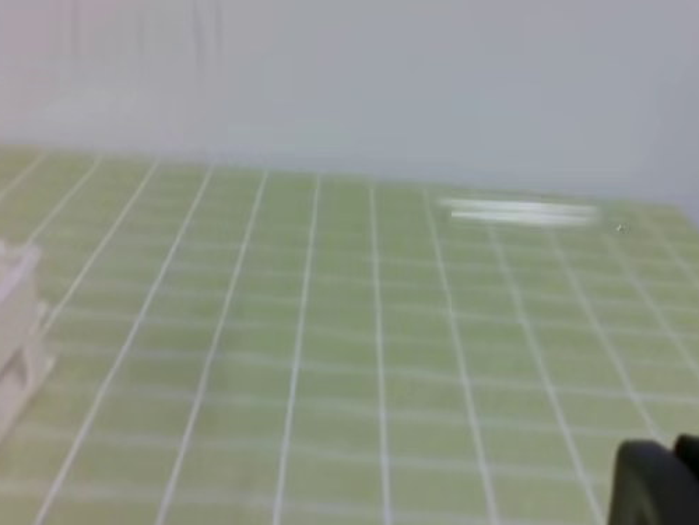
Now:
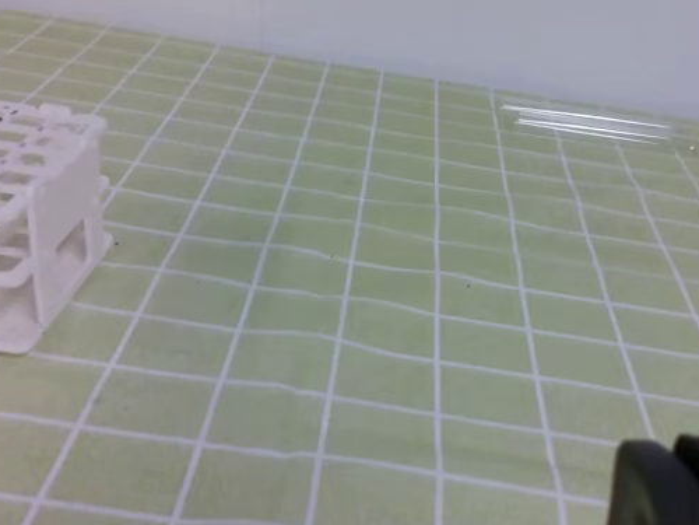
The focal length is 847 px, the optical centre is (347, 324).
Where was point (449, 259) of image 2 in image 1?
[392, 356]
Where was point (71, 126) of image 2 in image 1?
[6, 260]
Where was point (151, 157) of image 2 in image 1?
[93, 276]
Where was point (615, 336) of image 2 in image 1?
[558, 420]
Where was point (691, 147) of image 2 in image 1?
[619, 227]
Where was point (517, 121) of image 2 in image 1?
[451, 214]
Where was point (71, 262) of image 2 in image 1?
[12, 389]
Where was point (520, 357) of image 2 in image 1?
[467, 449]
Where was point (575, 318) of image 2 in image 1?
[517, 404]
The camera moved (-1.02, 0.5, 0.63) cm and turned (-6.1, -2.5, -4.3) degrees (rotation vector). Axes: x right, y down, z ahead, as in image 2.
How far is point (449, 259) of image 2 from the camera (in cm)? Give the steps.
In image 1: (392, 356)
Lens distortion: small
Corrected for the turn = (392, 356) rotated by (6.1, 2.5, 4.3) degrees = (430, 270)
Disparity in x = 430 - 449 = -19 px
Pixels from centre = 430 - 347 = 83 px
Depth = (focal length · move right - pixels from centre · move ahead) / disparity = (847 · (-1.02) - 83 · 0.63) / (-19) = (-863.94 - 52.29) / (-19) = -916.23 / (-19) = 48.2 cm
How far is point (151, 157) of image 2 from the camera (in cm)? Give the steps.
In image 1: (93, 276)
Lens distortion: small
Corrected for the turn = (93, 276) rotated by (6.1, 2.5, 4.3) degrees = (137, 168)
Disparity in x = 137 - 151 = -14 px
Pixels from centre = 137 - 347 = -210 px
Depth = (focal length · move right - pixels from centre · move ahead) / disparity = (847 · (-1.02) - (-210) · 0.63) / (-14) = (-863.94 - (-132.3)) / (-14) = -731.64 / (-14) = 52.3 cm
